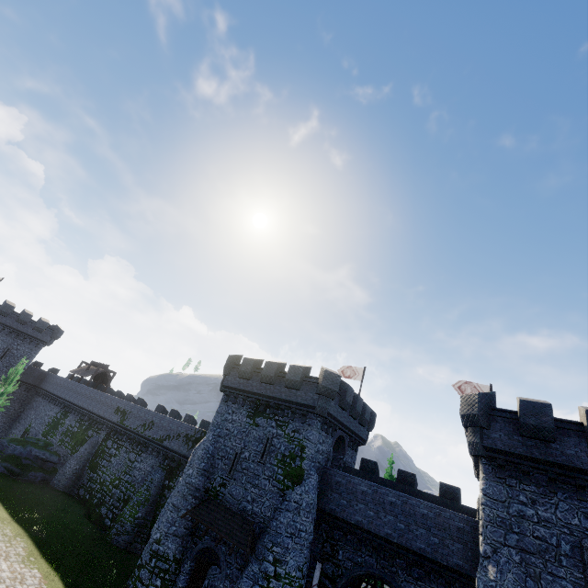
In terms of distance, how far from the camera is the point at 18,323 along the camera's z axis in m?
45.7

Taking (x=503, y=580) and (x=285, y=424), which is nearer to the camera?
(x=503, y=580)

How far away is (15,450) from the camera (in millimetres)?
33219

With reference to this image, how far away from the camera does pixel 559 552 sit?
12867 millimetres

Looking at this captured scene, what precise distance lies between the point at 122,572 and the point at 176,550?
5.05 m

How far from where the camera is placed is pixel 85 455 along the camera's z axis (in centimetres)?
3428

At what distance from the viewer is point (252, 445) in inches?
886

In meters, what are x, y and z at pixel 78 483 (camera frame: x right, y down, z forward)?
(-24.18, 21.30, 33.00)

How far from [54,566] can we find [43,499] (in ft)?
43.2

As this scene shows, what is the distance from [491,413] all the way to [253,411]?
16.6 metres

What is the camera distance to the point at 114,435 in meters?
34.8

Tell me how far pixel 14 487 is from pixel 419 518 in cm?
3667

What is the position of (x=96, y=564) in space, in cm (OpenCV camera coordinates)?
(-1404, 1918, 2084)

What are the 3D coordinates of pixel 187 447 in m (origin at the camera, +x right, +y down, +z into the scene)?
(-10.22, 14.82, 28.31)

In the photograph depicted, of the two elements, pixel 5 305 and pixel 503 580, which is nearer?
pixel 503 580

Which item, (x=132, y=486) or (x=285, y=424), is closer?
(x=285, y=424)

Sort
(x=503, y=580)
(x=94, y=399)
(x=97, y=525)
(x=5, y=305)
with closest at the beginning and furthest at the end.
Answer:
1. (x=503, y=580)
2. (x=97, y=525)
3. (x=94, y=399)
4. (x=5, y=305)

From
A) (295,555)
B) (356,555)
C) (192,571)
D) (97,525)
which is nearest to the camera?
(295,555)

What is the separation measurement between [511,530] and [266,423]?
15.4m

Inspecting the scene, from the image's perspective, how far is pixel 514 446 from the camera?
15.1 metres

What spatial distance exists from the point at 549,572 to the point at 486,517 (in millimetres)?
2584

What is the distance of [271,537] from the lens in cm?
1803

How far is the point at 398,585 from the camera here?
16.8 metres
